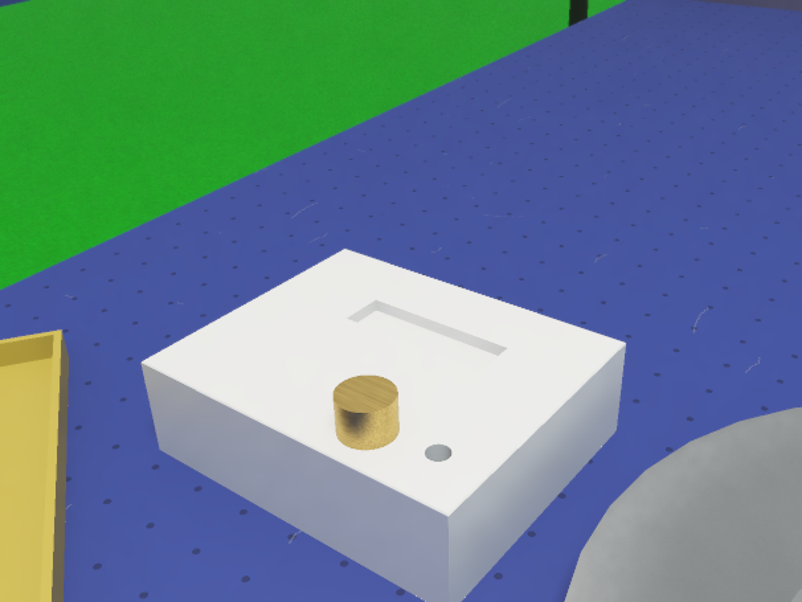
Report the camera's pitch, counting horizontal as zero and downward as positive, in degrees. around 30 degrees
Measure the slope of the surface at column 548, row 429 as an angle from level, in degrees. around 89 degrees
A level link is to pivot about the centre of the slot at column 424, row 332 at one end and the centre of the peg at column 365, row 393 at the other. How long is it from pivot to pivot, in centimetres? around 6cm
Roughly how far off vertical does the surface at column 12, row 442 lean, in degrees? around 90 degrees
